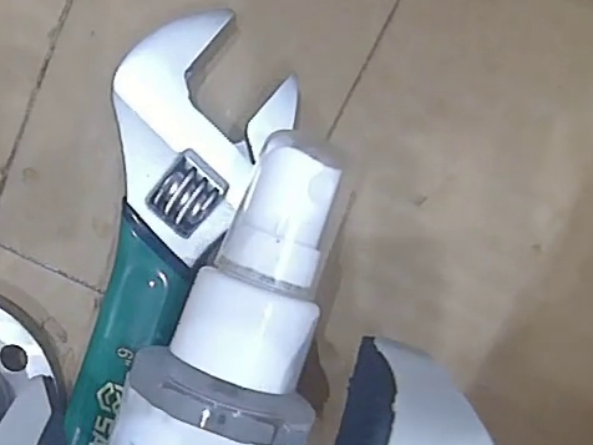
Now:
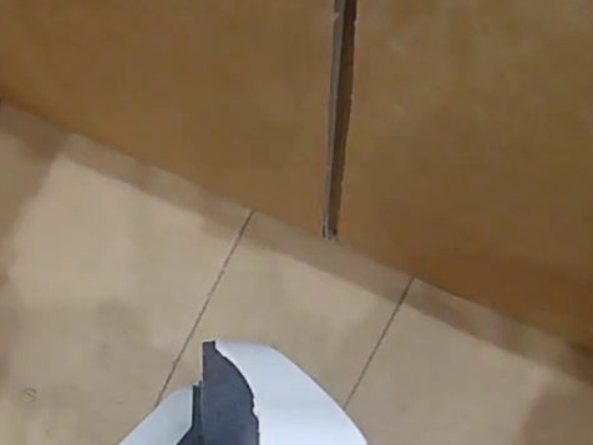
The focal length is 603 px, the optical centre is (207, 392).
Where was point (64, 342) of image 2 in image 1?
out of view
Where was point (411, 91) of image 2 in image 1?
out of view
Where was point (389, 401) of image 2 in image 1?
[417, 96]
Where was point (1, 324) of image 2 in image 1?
out of view
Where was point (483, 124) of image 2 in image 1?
out of view
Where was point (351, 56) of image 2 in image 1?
out of view
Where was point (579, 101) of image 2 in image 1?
out of view
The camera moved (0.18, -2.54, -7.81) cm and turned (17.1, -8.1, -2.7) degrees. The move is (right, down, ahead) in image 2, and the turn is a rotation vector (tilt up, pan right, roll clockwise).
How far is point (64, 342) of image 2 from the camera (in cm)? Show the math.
Same point in image 1: out of view, so can't triangulate
Estimated depth ≈ 23.3 cm
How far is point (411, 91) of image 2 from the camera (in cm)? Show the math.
Same point in image 1: out of view, so can't triangulate
Estimated depth ≈ 10.1 cm
